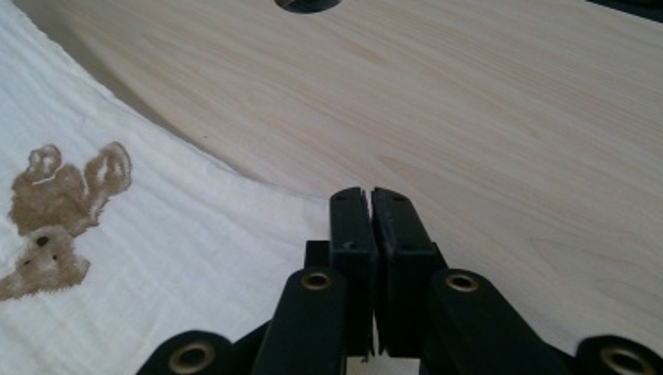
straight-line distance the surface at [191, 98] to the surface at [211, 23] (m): 0.066
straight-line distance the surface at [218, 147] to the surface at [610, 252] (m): 0.178
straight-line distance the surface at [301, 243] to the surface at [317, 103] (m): 0.080
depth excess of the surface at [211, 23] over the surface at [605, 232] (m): 0.091
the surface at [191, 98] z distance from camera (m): 0.212
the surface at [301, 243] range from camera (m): 0.162
